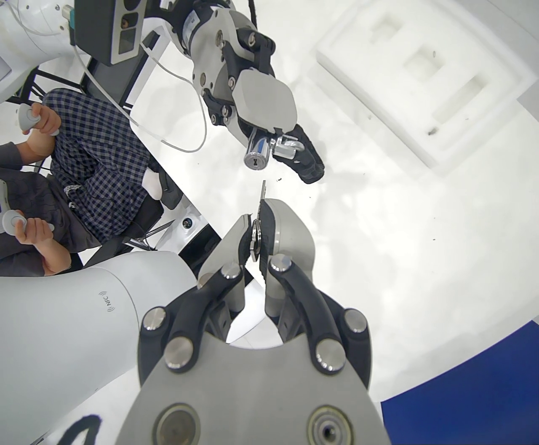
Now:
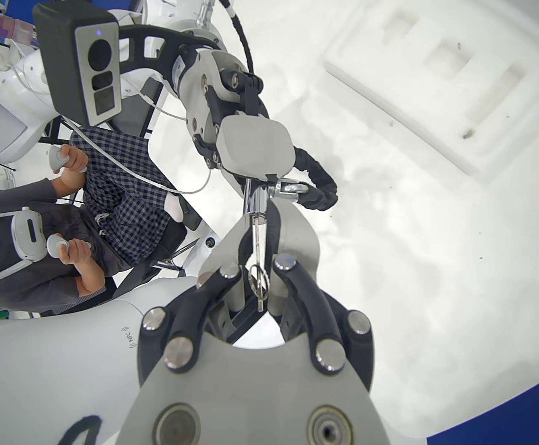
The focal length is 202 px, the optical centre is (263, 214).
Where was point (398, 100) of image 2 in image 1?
[378, 96]
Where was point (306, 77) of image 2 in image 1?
[298, 65]
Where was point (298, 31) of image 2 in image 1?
[294, 20]
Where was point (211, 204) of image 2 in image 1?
[193, 181]
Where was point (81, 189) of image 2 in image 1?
[49, 157]
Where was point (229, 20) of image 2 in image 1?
out of view
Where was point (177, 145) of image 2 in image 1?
[162, 117]
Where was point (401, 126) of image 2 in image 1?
[378, 120]
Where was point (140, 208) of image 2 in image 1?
[115, 182]
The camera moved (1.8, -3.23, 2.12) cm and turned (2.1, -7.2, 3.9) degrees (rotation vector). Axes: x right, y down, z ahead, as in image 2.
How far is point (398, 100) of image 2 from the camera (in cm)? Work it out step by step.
Match in image 1: (378, 96)
Lens distortion: too large to triangulate
Depth by eye: about 29.7 cm
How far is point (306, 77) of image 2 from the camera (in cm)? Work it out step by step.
Match in image 1: (298, 65)
Lens distortion: small
With the camera's turn undone = (298, 65) rotated by (-2.1, 7.2, -3.9) degrees = (313, 70)
Disparity in x = 313 - 306 = 7 px, too small to triangulate
Depth by eye: about 38.7 cm
